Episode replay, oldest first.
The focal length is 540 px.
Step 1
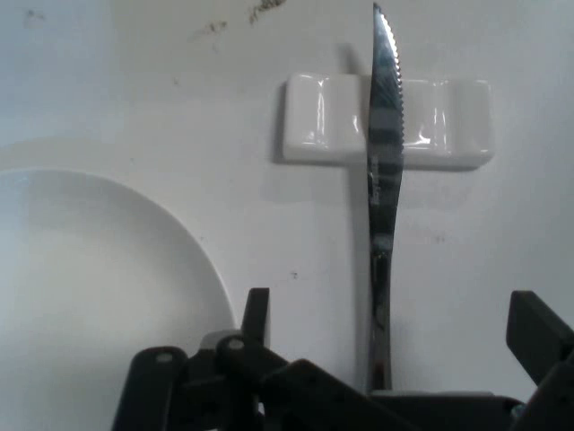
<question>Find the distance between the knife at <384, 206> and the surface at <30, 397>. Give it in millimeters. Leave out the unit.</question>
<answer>187</answer>
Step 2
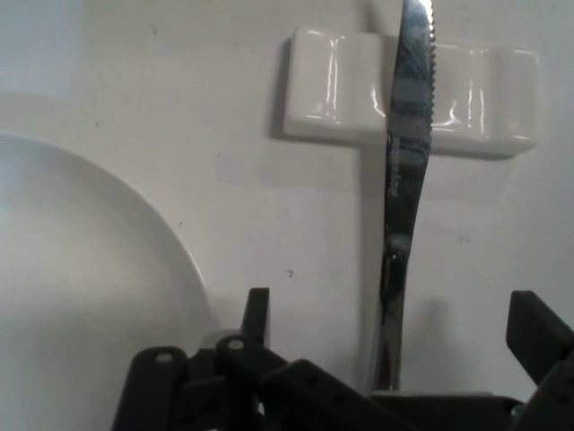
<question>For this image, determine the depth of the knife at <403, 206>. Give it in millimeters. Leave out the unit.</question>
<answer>221</answer>
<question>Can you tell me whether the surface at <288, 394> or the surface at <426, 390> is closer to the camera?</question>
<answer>surface at <288, 394></answer>
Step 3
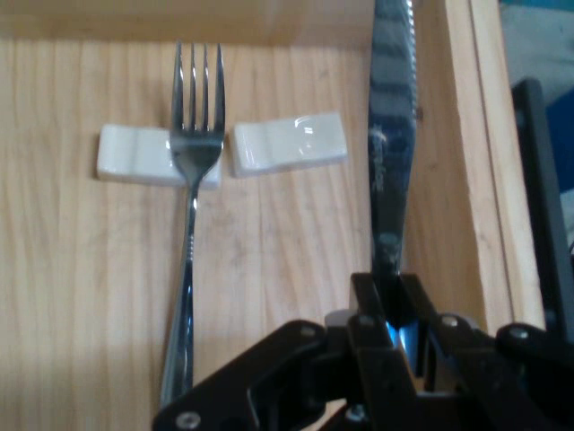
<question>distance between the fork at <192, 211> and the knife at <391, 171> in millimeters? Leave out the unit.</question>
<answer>194</answer>
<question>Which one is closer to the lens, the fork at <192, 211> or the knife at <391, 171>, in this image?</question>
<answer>knife</answer>
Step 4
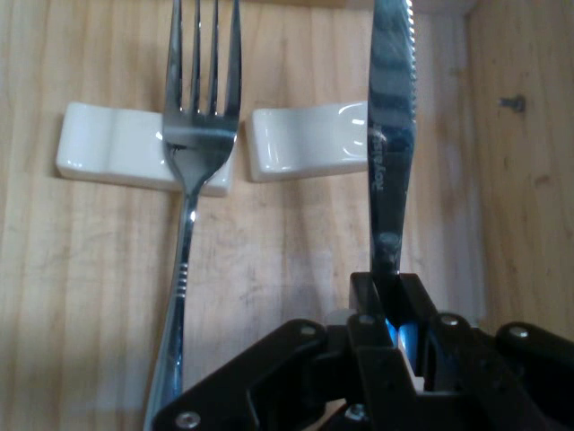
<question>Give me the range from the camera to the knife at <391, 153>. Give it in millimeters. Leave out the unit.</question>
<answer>167</answer>
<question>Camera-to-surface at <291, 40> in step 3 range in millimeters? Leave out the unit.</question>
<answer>388</answer>
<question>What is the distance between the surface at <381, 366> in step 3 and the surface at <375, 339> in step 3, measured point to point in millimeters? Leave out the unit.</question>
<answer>16</answer>
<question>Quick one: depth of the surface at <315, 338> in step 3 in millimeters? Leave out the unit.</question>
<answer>133</answer>
